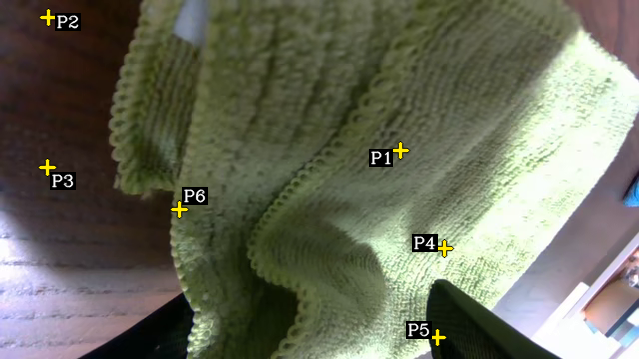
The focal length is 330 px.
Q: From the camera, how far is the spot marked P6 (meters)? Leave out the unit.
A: 0.071
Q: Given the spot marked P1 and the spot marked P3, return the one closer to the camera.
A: spot marked P3
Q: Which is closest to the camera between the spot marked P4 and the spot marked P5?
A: spot marked P5
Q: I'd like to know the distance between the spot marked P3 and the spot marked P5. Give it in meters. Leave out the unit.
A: 0.100
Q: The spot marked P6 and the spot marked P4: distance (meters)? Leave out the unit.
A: 0.107
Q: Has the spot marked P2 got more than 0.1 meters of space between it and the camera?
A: no
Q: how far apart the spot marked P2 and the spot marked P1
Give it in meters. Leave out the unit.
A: 0.077
